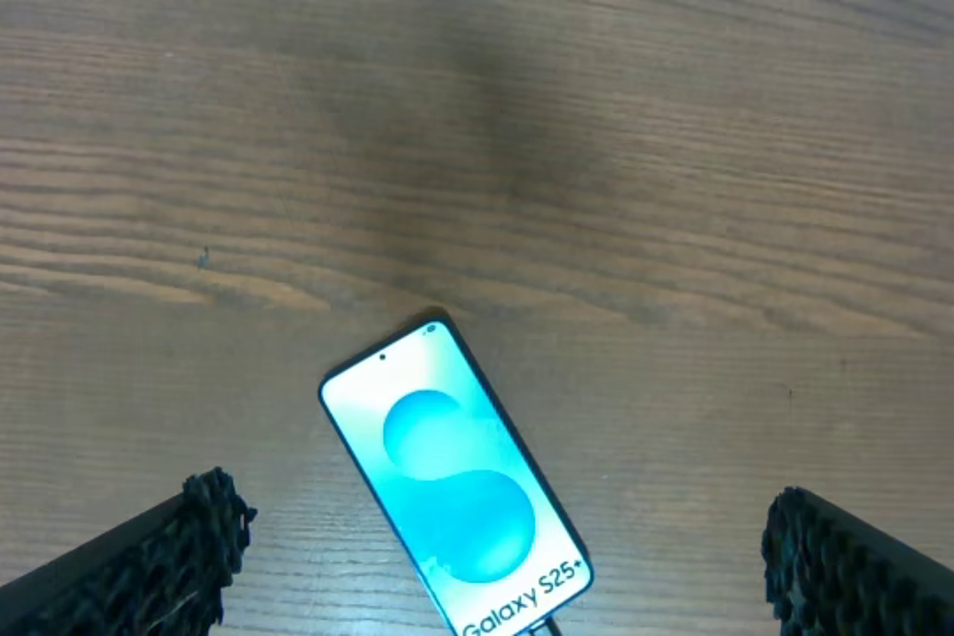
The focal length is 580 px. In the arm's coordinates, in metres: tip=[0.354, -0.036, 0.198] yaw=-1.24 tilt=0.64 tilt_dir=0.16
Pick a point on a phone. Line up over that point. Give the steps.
Phone: at (483, 527)
Spot straight below the gripper: (453, 453)
Offset right in the picture: about 0.015 m
Offset up in the picture: about -0.035 m
Picture right, in the arm's axes = (cos(yaw), sin(yaw)) = (cos(-1.24), sin(-1.24)) = (0.325, -0.946)
Picture up, in the arm's axes = (-sin(yaw), cos(yaw)) = (0.946, 0.325)
Move = offset right * picture right + offset up * picture up = 0.015 * (0.325, -0.946) + (-0.035) * (0.946, 0.325) = (-0.028, -0.026) m
Target = tip + move = (0.354, -0.036) + (-0.028, -0.026) = (0.326, -0.062) m
Length of the move = sqrt((-0.028)^2 + (-0.026)^2) = 0.038 m
Lined up to begin with (within 0.02 m)? 0.038 >= 0.02, so no
